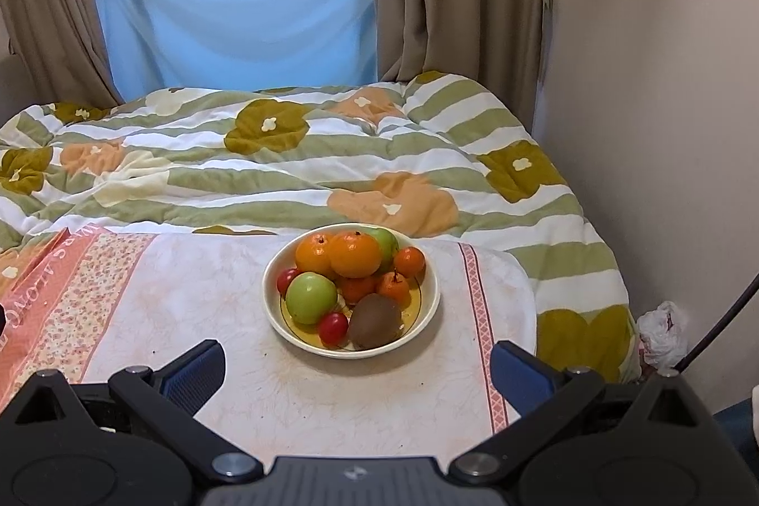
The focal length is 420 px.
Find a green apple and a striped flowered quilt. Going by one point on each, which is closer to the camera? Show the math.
Green apple: pixel (312, 296), depth ≈ 42.0 cm
Striped flowered quilt: pixel (430, 155), depth ≈ 98.0 cm
Compare the depths: 42.0 < 98.0
Answer: green apple
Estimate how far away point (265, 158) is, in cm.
102.8
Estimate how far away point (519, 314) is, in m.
0.435
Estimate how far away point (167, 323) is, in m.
0.451
